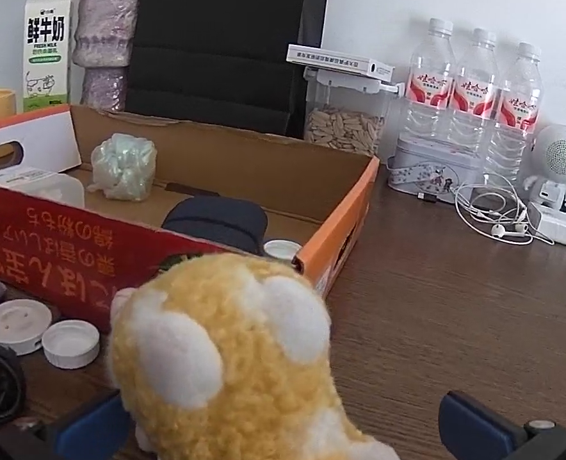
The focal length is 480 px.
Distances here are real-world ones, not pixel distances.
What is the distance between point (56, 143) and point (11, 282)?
0.240 metres

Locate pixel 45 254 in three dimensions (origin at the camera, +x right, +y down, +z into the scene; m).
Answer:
(-0.125, 0.010, 0.229)

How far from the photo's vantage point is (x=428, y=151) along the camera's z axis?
0.544 m

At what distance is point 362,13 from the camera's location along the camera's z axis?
2.091ft

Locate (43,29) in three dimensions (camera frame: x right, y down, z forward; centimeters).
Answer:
(-35.6, -31.2, 60.9)

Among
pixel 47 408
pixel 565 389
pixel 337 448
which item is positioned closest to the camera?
pixel 337 448

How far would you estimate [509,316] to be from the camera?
320mm

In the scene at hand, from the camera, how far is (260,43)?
583 mm

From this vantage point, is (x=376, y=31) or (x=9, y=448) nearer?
(x=9, y=448)

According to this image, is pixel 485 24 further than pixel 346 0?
No

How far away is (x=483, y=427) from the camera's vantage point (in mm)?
98

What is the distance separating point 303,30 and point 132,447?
0.534 m

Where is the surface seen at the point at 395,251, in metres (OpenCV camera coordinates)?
(0.095, 0.017, 0.398)

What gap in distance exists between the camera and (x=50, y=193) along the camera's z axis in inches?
12.18

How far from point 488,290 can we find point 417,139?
0.274 meters

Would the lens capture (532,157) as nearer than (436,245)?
No

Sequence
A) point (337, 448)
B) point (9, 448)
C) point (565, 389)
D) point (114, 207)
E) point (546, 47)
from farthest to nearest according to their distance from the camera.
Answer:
point (546, 47) > point (114, 207) > point (565, 389) > point (337, 448) > point (9, 448)

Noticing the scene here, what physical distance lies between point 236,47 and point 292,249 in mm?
368

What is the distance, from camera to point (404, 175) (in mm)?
556

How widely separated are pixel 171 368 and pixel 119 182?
32.9 cm

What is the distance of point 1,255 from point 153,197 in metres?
0.197

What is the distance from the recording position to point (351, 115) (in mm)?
575

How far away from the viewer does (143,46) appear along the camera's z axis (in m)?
0.638
